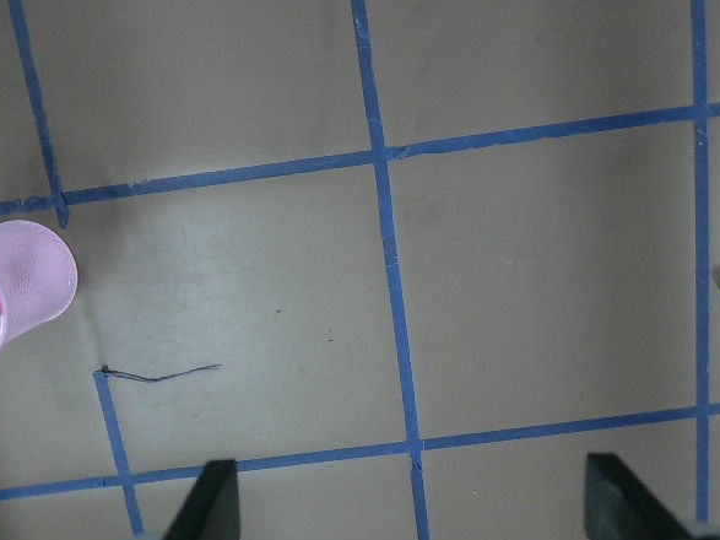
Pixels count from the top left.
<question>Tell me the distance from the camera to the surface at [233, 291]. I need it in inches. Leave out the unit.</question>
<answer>17.7</answer>
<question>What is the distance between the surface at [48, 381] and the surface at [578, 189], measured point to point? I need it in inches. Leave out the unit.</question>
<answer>17.6</answer>
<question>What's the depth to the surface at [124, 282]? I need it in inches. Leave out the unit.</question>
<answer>17.6</answer>
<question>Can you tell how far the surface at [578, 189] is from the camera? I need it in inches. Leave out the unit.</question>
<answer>16.8</answer>
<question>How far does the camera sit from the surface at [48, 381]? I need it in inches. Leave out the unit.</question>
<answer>18.4</answer>
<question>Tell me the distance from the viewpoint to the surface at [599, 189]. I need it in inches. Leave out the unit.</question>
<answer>16.8</answer>
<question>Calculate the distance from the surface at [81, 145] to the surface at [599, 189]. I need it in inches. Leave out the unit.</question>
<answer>15.3</answer>
